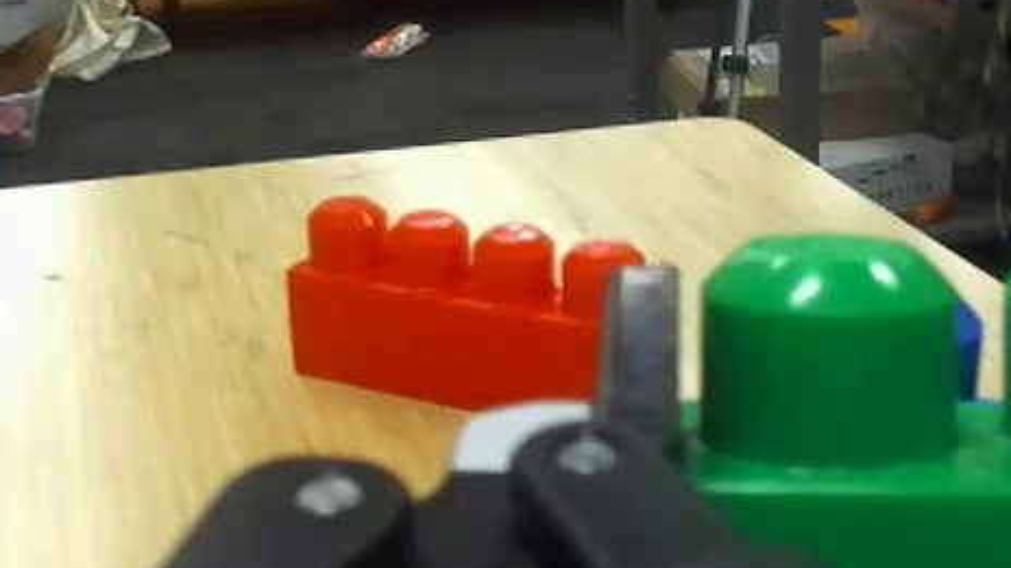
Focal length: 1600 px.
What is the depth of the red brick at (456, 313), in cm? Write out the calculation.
Actual span ≈ 5.8 cm
Edge pixels: (442, 405), (469, 231)
Span in the image = √((469 - 442)² + (405 - 231)²) = 176 px
Depth = focal length · actual span / span in the image = 1600 · 5.8 / 176 = 52.7 cm
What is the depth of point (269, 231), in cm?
68.9
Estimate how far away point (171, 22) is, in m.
4.801
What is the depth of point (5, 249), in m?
0.664
